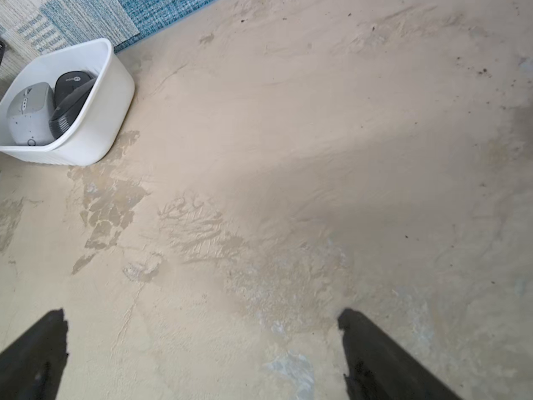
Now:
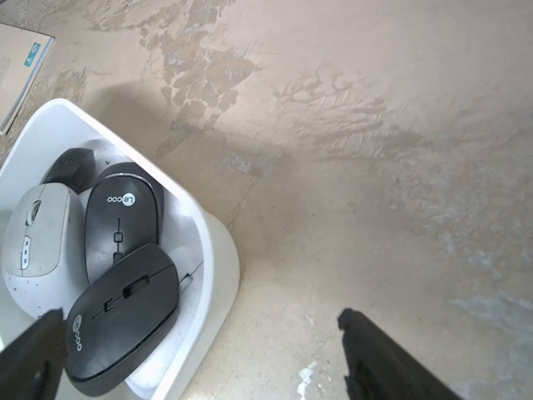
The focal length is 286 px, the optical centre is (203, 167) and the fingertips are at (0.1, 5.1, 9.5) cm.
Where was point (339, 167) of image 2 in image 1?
[196, 267]
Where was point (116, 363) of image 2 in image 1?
out of view
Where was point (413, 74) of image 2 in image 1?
[236, 194]
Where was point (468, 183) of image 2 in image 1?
[268, 271]
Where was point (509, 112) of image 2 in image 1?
[285, 218]
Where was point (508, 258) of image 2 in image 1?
[291, 323]
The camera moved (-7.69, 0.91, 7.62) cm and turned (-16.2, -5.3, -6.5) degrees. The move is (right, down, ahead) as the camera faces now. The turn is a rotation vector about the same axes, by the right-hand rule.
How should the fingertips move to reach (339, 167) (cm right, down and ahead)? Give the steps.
Match in image 1: (196, 267)
Lens distortion: small
Corrected for the turn = (196, 267) rotated by (16.2, 5.3, 6.5) degrees = (216, 183)
Disparity in x = 216 - 339 = -123 px
Pixels from centre = 216 - 203 = 13 px
Depth = (focal length × move right - pixels from centre × move ahead) / disparity = (286 × (-7.69) - 13 × 7.62) / (-123) = (-2199.34 - 99.06) / (-123) = -2298.4 / (-123) = 18.7 cm
Right of the camera = (x - centre x) × depth / focal length = (339 - 203) × 18.7 / 286 = 8.9 cm
Down from the camera = (y - centre y) × depth / focal length = (167 - 167) × 18.7 / 286 = 0.0 cm
Offset = (right, down, depth) - fingertips = (8.9, 0.0, 18.7) - (0.1, 5.1, 9.5) = (8.8, -5.1, 9.2) cm
Is that point where the fingertips would close? no
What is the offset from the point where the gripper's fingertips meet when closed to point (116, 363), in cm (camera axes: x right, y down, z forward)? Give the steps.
Match in image 1: out of view, so can't triangulate
Depth ≈ 16.2 cm
Right of the camera ≈ -4.9 cm
Down from the camera ≈ 10.4 cm
Offset = (right, down, depth) - fingertips = (-4.9, 10.4, 16.2) - (0.1, 5.1, 9.5) = (-5.0, 5.3, 6.7) cm
Is that point where the fingertips would close? no
